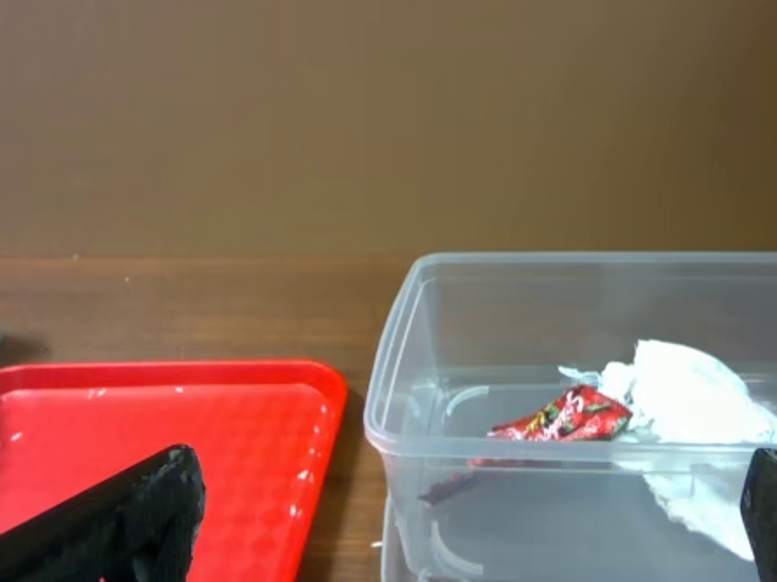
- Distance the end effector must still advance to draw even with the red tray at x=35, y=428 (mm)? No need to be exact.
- 232 millimeters
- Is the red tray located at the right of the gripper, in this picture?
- no
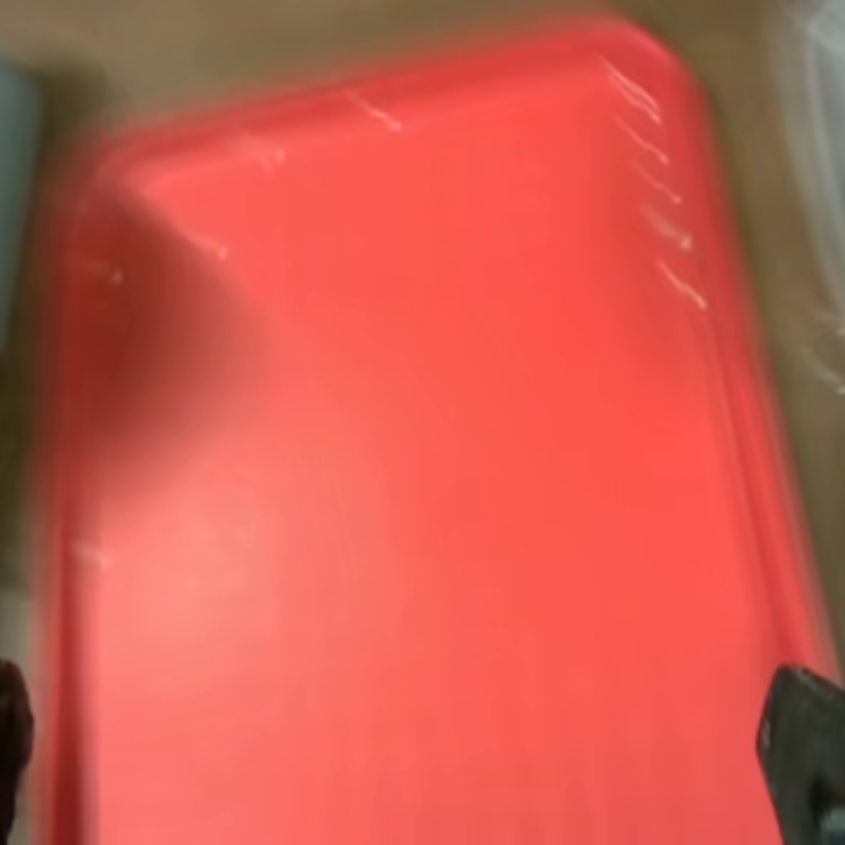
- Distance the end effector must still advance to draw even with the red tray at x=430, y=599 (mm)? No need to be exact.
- 176 millimeters
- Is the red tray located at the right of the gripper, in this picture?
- yes
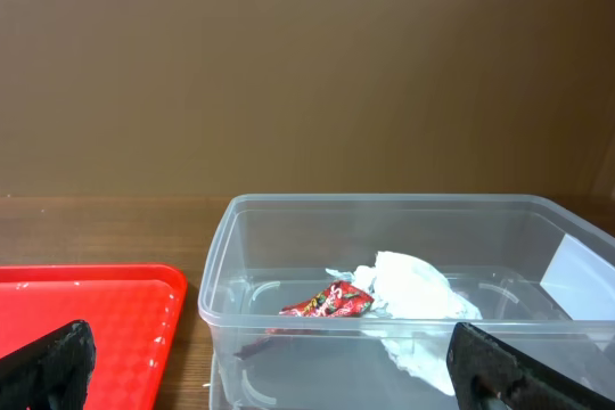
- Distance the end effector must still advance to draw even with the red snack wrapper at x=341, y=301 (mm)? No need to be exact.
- 212 millimeters
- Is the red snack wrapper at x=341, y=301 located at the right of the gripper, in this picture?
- yes
